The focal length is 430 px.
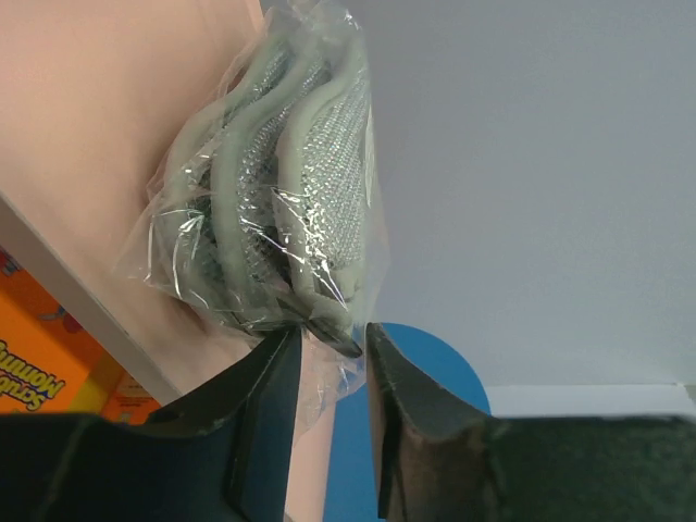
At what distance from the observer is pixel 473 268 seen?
1.809ft

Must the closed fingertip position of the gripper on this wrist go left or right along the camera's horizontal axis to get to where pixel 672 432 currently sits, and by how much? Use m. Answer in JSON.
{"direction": "right", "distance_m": 0.033}

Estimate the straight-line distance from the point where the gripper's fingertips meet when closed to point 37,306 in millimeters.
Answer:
141

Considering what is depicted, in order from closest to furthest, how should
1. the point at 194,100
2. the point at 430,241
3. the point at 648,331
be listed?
the point at 194,100 < the point at 430,241 < the point at 648,331

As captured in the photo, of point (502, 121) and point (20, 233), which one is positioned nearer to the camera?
point (20, 233)

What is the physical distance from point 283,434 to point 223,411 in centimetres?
4.4

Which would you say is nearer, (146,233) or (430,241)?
(146,233)

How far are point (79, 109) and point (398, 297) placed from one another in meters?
0.517

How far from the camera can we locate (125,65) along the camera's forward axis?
126 millimetres

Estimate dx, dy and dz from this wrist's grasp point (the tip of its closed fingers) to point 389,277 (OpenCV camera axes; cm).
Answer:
(5.5, -0.6, 42.5)

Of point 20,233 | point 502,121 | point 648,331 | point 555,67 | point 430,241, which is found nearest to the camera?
point 20,233

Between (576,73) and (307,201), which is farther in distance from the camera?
(576,73)

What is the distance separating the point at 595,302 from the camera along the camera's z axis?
58.2 centimetres

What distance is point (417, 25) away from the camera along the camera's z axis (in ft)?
1.172

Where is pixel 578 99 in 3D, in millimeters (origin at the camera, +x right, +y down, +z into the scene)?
(209, -155, 393)

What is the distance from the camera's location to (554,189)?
0.462 m

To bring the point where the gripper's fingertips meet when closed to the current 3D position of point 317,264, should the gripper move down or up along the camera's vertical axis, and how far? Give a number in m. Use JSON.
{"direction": "up", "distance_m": 0.024}

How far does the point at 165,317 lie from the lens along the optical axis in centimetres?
14.0

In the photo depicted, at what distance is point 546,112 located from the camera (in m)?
0.404

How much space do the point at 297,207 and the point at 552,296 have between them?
54.2 cm

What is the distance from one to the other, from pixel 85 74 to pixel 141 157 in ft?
0.089

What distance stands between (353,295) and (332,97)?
65 mm

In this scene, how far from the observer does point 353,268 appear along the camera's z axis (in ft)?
0.463

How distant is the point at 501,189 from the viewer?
466mm

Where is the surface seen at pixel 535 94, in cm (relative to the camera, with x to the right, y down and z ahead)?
(16.8, -15.9, 39.2)

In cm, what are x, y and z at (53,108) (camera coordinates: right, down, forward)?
(-7.2, -3.7, 10.0)

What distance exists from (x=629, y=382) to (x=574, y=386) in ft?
0.289
